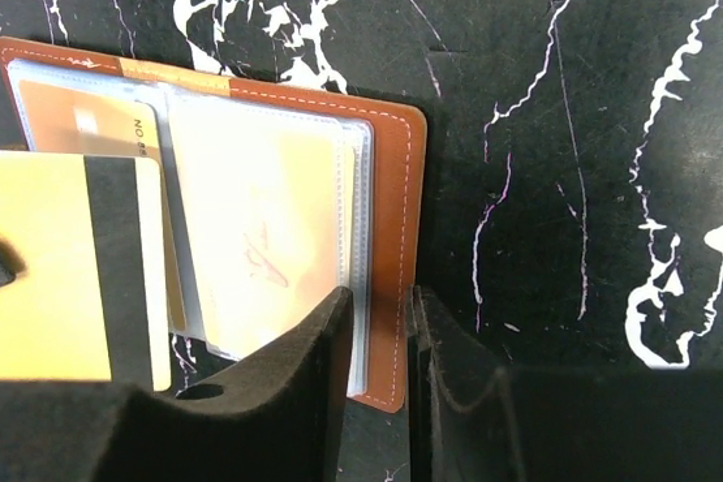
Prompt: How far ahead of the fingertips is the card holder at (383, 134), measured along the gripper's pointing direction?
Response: 20mm.

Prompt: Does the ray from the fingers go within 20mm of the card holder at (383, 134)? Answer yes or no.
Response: No.

